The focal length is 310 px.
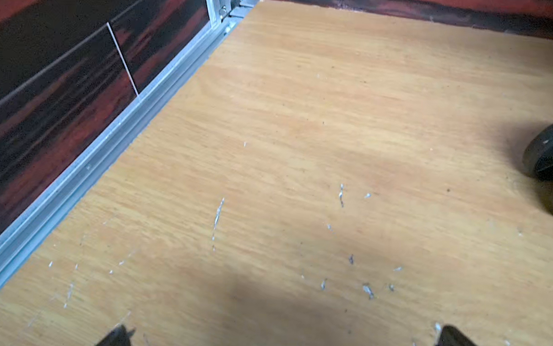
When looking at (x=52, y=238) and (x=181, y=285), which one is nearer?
(x=181, y=285)

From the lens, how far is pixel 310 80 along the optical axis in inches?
11.45

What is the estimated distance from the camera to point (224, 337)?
0.16 meters

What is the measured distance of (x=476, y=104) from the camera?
265 millimetres

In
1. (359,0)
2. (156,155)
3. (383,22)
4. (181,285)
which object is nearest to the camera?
(181,285)

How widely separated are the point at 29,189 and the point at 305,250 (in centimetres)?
23.1

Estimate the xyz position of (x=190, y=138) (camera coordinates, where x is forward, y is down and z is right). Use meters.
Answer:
(0.251, -0.027, -0.071)

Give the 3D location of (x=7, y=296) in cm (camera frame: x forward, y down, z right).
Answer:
(17.8, 6.8, -15.8)

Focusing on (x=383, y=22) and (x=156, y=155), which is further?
(x=383, y=22)

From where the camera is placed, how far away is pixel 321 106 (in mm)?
268

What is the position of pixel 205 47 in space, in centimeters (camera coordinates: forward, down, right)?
(37.1, -14.4, -8.7)

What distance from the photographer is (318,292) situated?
17.2 centimetres

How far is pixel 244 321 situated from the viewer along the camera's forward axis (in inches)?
6.45

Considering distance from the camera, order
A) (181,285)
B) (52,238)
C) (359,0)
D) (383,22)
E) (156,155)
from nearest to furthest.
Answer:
(181,285) < (52,238) < (156,155) < (383,22) < (359,0)

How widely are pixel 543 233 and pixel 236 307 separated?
189 mm

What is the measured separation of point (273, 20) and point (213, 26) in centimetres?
9.0

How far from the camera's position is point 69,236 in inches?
7.91

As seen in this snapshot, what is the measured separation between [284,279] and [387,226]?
73 millimetres

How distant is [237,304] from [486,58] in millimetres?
317

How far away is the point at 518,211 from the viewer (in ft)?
0.66

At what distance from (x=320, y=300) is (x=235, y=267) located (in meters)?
0.05

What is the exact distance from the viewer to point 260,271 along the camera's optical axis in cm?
18.0
